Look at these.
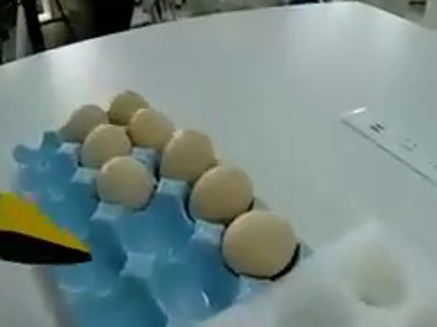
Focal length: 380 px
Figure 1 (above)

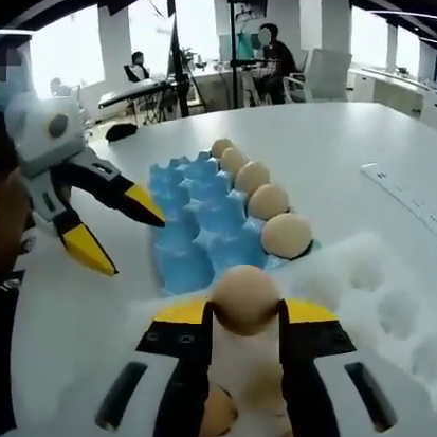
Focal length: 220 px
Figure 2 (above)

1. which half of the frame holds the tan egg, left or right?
Right
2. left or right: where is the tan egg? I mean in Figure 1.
Left
